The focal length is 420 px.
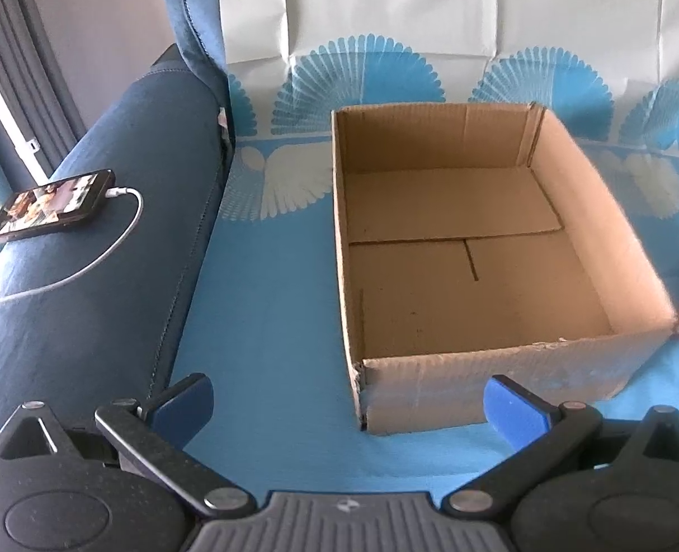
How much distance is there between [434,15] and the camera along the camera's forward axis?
20.22 inches

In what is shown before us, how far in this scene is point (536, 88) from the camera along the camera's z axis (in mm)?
559

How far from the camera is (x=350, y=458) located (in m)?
0.356

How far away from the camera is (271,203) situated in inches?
22.66

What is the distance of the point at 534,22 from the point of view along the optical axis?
50.0 cm

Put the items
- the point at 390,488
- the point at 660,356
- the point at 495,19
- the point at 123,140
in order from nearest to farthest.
the point at 390,488 → the point at 660,356 → the point at 123,140 → the point at 495,19

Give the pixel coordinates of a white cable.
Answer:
[100, 259]

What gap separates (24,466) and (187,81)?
0.631 meters

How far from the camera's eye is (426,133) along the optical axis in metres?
0.510

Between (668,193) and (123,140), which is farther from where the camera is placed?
(668,193)

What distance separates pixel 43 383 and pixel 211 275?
0.895 feet

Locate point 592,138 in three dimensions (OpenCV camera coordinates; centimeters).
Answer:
(43.0, -23.5, 59.0)

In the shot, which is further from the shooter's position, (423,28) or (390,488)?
(423,28)

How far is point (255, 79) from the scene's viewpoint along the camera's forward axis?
58.1 centimetres

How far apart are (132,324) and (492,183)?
46.6cm

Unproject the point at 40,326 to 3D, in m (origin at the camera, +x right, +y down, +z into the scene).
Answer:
(-0.249, 0.042, 0.279)

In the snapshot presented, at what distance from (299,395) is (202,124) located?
1.300 feet

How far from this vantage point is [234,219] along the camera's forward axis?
1.867 feet
